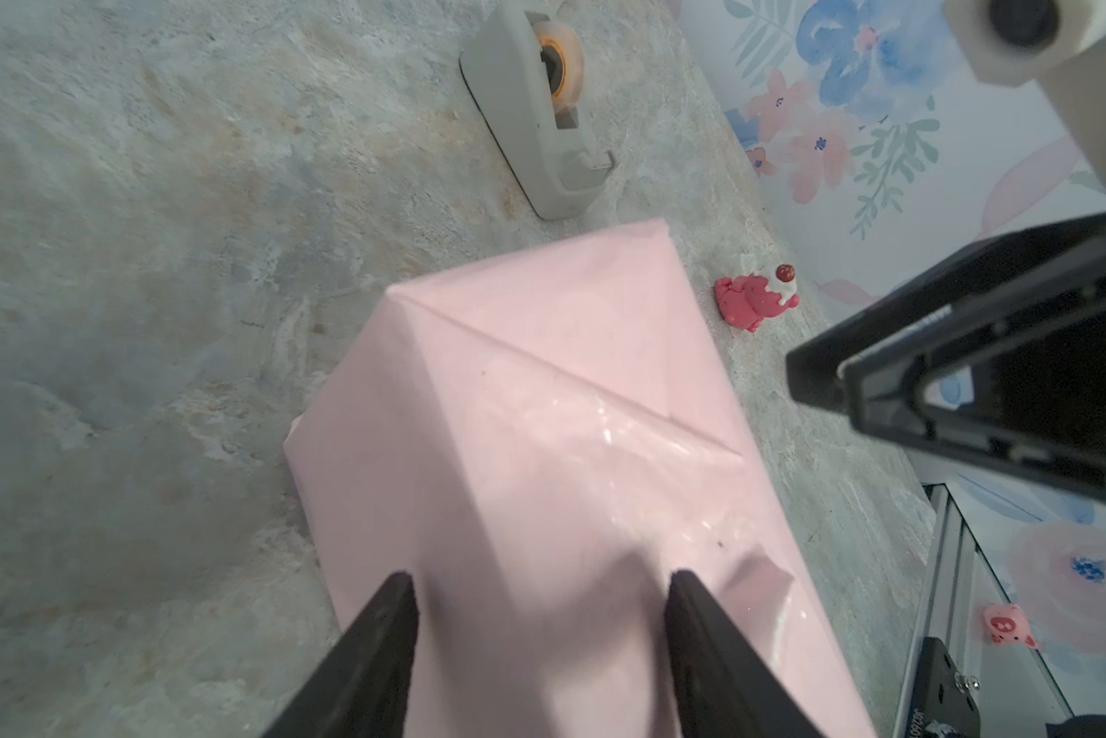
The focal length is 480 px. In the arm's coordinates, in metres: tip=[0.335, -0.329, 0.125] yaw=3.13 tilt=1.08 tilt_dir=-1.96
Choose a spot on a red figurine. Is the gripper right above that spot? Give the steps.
Red figurine: at (749, 304)
Going straight down, the gripper lands at: (547, 588)
Error right in the picture ≈ 0.262 m
Error up in the picture ≈ 0.187 m
Picture right, in the arm's axes = (cos(yaw), sin(yaw)) = (cos(3.13), sin(3.13)) = (-1.000, 0.012)
Picture up, in the arm's axes = (-sin(yaw), cos(yaw)) = (-0.012, -1.000)
Move = error right × picture right + error up × picture up = 0.262 × (-1.000, 0.012) + 0.187 × (-0.012, -1.000) = (-0.264, -0.184) m
Goal = tip + move = (0.335, -0.329) + (-0.264, -0.184) = (0.071, -0.513) m
Length of the move = √((-0.264)² + (-0.184)²) = 0.322 m
Lined up (within 0.02 m)? 0.322 ≥ 0.02, so no
